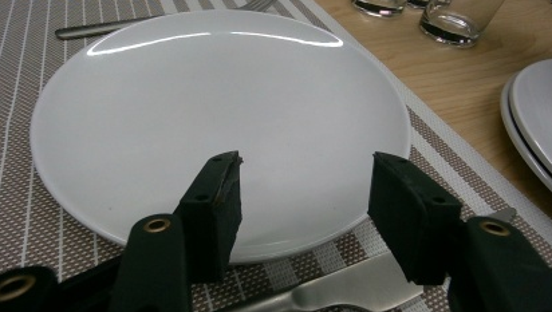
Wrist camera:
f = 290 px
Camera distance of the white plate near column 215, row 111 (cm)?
The distance between the lens and the white plate near column 215, row 111 is 17.4 cm.

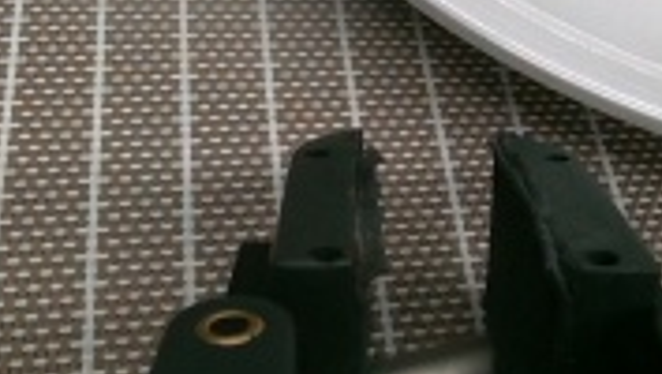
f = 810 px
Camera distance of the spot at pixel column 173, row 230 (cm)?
The distance between the lens and the spot at pixel column 173, row 230 is 11.2 cm.

